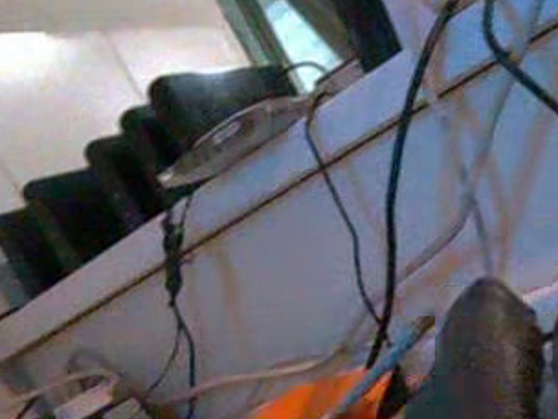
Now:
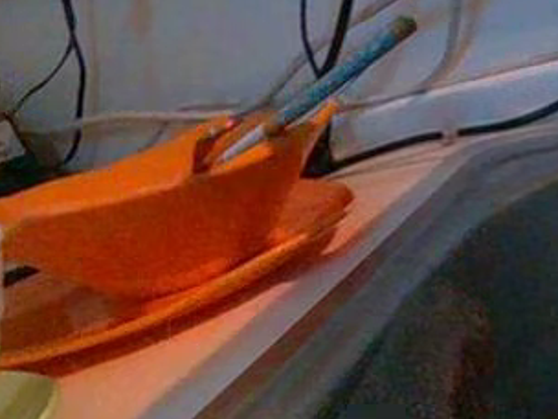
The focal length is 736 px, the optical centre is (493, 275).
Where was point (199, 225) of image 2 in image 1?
out of view
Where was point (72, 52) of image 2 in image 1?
[181, 331]
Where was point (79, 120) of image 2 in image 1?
[193, 388]
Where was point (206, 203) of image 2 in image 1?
out of view
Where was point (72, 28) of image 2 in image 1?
[178, 316]
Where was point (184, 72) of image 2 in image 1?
[272, 334]
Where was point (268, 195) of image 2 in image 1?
out of view
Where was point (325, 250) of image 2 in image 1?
out of view
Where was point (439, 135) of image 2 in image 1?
hidden
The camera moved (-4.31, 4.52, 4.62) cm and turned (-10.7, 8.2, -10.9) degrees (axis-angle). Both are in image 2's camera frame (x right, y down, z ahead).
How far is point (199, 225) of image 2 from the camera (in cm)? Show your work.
In image 1: out of view, so can't triangulate
Depth by eye ~ 33.5 cm
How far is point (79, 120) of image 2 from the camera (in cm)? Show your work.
In image 1: (193, 388)
Lens distortion: small
With the camera's turn undone = (193, 388) rotated by (10.7, -8.2, 10.9) degrees = (59, 180)
Parallax in y = 180 - 120 = 60 px
Pixels from centre = 180 - 275 = -95 px
Depth = (focal length * move down - pixels from centre * move ahead) / parallax = (736 * 4.52 - (-95) * 4.62) / 60 = (3326.72 - (-438.9)) / 60 = 3765.62 / 60 = 62.8 cm
